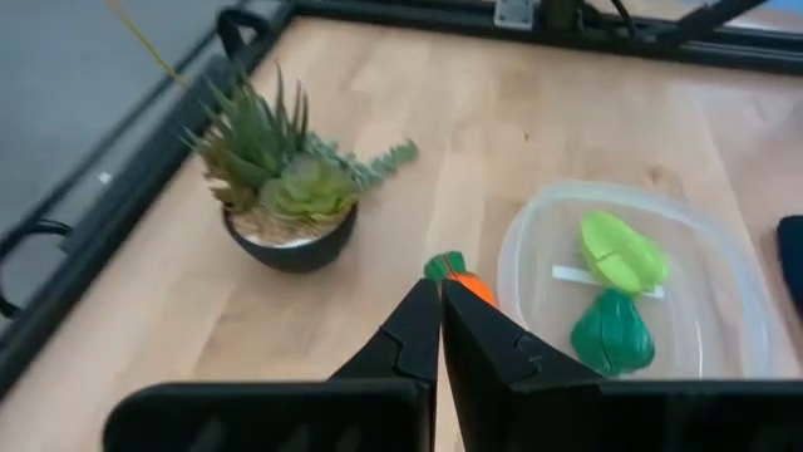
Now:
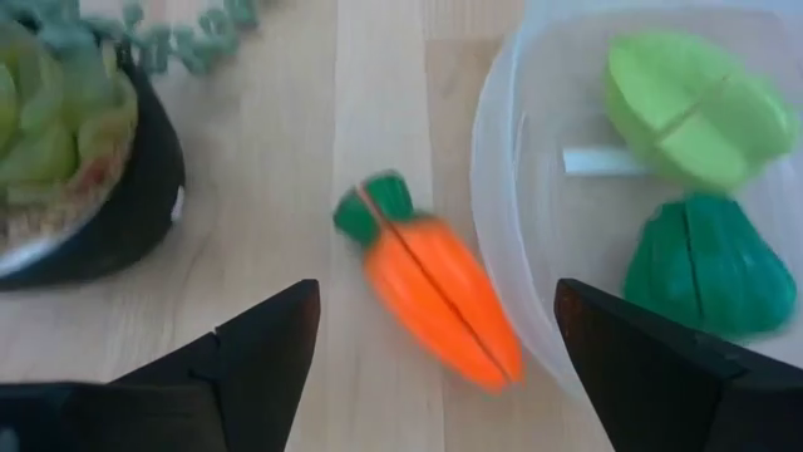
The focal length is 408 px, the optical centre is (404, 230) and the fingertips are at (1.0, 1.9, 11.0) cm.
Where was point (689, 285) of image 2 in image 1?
[597, 331]
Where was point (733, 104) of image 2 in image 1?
[634, 252]
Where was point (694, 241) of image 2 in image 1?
[604, 311]
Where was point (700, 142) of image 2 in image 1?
[617, 267]
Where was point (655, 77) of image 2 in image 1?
[599, 234]
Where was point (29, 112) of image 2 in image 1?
[326, 188]
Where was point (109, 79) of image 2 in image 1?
[350, 182]
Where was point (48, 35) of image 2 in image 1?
[329, 161]
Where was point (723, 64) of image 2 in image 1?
[630, 233]
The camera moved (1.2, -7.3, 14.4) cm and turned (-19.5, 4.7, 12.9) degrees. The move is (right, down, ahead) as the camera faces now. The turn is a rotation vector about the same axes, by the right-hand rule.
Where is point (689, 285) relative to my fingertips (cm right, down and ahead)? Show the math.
Same point in image 1: (597, 331)
Lens distortion: small
With the camera's turn undone = (597, 331) rotated by (19.5, -4.7, -12.9) degrees = (558, 150)
Disparity in y = 150 - 285 = -135 px
Pixels from centre = 150 - 230 = -80 px
Depth = (focal length * move down - pixels from centre * move ahead) / disparity = (408 * (-7.3) - (-80) * 14.4) / (-135) = (-2978.4 - (-1152)) / (-135) = -1826.4 / (-135) = 13.5 cm
Right of the camera = (x - centre x) * depth / focal length = (689 - 404) * 13.5 / 408 = 9.4 cm
Down from the camera = (y - centre y) * depth / focal length = (285 - 230) * 13.5 / 408 = 1.8 cm
From the fingertips = (right, down, depth) - fingertips = (9.4, 1.8, 13.5) - (1.0, 1.9, 11.0) = (8.4, -0.1, 2.5) cm
Between the fingers? no
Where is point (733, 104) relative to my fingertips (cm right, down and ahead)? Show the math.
Same point in image 1: (634, 252)
Lens distortion: small
With the camera's turn undone = (634, 252) rotated by (19.5, -4.7, -12.9) degrees = (587, 62)
Disparity in x = 587 - 733 = -146 px
Pixels from centre = 587 - 404 = 183 px
Depth = (focal length * move right - pixels from centre * move ahead) / disparity = (408 * 1.2 - 183 * 14.4) / (-146) = (489.6 - 2635.2) / (-146) = -2145.6 / (-146) = 14.7 cm
Right of the camera: about 12.0 cm
Down from the camera: about -4.6 cm
From the fingertips = (right, down, depth) - fingertips = (12.0, -4.6, 14.7) - (1.0, 1.9, 11.0) = (11.0, -6.5, 3.7) cm
Between the fingers? no
